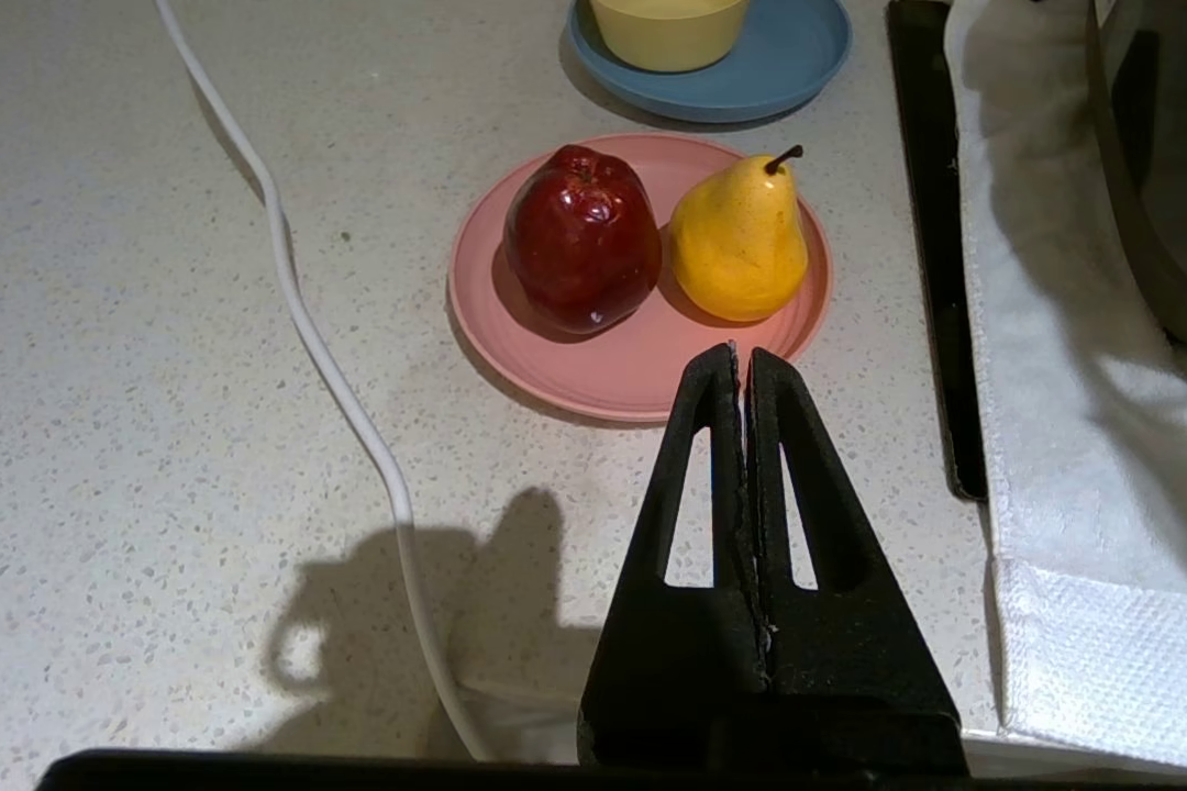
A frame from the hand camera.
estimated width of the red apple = 2.7 inches.
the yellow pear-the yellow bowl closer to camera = The yellow pear.
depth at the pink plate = 14.2 inches.
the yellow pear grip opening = 2.5 inches.
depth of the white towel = 13.3 inches.
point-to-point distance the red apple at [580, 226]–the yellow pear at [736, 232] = 2.9 inches.
